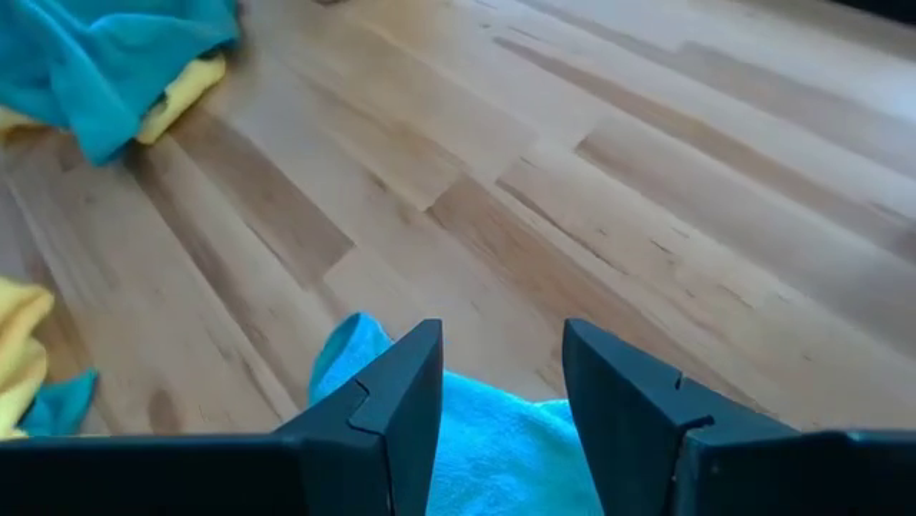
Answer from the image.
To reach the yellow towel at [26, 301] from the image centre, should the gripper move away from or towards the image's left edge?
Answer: towards
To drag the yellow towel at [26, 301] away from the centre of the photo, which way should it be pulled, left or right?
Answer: left
